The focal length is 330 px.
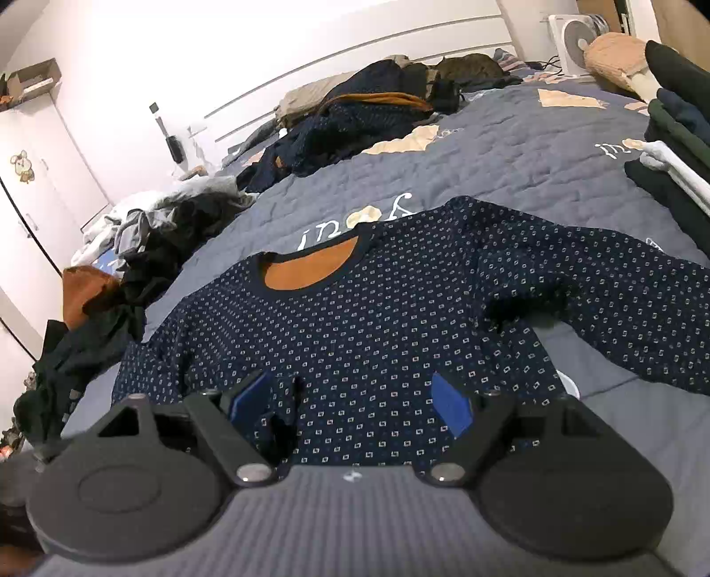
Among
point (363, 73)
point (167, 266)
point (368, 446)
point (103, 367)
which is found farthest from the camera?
point (363, 73)

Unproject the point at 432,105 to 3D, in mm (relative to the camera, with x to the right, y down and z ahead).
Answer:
(235, -553, 820)

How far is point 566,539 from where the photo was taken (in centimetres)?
3.2

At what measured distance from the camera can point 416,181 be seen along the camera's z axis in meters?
0.547

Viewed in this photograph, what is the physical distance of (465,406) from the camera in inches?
3.56

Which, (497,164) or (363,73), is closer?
(497,164)

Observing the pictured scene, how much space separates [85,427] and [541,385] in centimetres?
62.7

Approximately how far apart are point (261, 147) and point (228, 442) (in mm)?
1633

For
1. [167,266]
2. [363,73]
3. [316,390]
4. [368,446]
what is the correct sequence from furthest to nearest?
[363,73] > [167,266] > [316,390] > [368,446]

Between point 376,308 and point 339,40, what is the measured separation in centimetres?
159.8

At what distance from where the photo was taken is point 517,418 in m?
0.080

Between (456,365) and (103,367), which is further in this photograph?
(103,367)

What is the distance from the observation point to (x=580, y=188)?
0.361 m

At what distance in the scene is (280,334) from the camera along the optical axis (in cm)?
36.1

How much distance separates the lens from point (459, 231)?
35.4 centimetres

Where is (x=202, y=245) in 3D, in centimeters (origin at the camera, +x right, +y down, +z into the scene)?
(-35.6, -12.4, 72.7)

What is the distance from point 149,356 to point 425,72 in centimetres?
108.9

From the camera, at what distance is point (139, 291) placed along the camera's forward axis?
58.9 cm

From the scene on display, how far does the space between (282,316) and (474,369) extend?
0.229 m

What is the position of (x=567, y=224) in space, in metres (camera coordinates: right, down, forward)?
(0.258, -0.087, 0.327)

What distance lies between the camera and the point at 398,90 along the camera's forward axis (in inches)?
32.44

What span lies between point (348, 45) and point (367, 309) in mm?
1581
